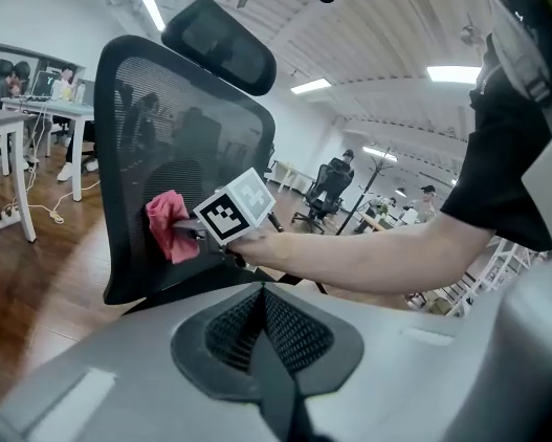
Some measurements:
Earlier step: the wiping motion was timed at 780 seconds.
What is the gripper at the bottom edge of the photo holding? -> It doesn't appear to be holding anything.
Out of the pink cloth at pixel (168, 222) and the spot at pixel (113, 168), which one is the farther away? -> The pink cloth at pixel (168, 222) is the more distant one.
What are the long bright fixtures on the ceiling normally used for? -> They are used to light the room.
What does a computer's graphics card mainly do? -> It mainly processes and renders images for display on a screen.
Need depth of the spot at pixel (189, 85) from the camera. -> Roughly 22.3cm from the viewpoint.
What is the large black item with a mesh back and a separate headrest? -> An office chair
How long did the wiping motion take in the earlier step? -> The wiping motion took 780 seconds.
